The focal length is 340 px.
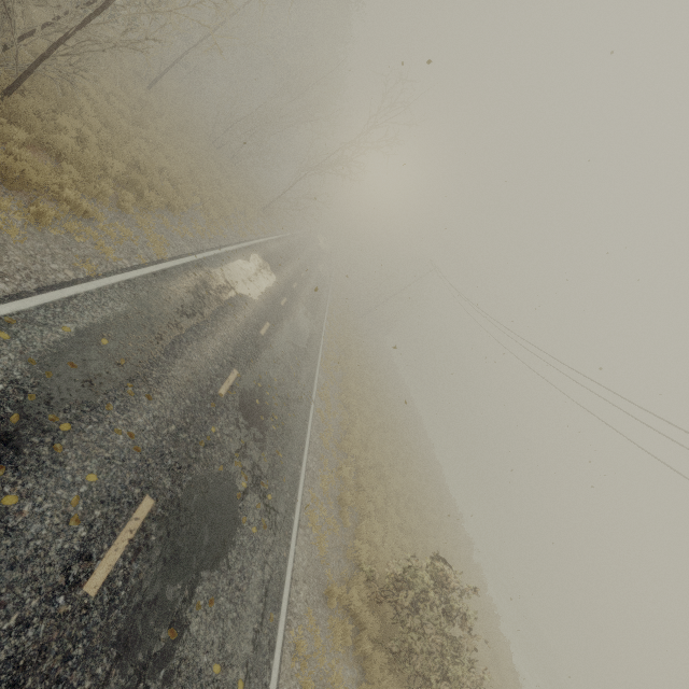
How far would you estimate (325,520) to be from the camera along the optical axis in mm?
10469

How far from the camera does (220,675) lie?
199 inches

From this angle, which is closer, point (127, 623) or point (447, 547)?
point (127, 623)

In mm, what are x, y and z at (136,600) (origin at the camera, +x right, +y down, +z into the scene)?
(-2778, 3409, 4594)

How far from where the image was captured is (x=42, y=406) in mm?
4973

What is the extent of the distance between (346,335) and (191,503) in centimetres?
2410

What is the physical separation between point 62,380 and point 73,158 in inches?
266

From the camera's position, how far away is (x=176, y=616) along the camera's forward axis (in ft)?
16.2

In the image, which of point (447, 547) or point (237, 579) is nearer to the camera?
point (237, 579)

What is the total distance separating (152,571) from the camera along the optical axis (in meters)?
4.98

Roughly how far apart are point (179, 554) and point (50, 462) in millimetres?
2366

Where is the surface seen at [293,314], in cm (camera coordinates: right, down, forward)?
(-283, -164, 1909)

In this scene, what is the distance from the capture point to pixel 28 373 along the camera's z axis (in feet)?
16.7

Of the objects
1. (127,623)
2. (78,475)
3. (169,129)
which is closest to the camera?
(127,623)

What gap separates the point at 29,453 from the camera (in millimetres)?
4488

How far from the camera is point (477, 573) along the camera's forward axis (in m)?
22.8

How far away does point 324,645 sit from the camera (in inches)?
294

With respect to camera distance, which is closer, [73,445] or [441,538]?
[73,445]

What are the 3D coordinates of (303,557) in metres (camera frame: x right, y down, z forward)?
(-1.03, 5.28, 8.55)

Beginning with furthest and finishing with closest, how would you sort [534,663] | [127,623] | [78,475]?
[534,663]
[78,475]
[127,623]

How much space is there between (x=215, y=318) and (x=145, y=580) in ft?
24.9
